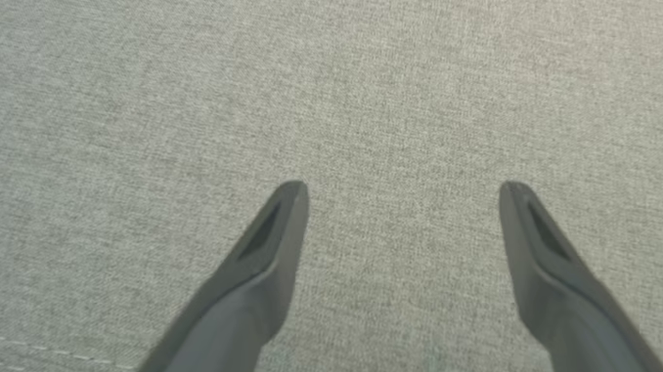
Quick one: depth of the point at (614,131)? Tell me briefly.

180 mm, roughly.

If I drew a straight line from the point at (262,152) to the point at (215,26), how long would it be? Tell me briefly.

I get 68 mm.

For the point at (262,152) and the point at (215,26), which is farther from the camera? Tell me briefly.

Farther: the point at (215,26)

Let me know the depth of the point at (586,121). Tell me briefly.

Estimated at 182 mm.

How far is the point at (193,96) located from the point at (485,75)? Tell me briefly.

They're about 118 mm apart.

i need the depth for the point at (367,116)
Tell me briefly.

About 182 mm from the camera.

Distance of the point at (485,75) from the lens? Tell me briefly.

Around 194 mm.

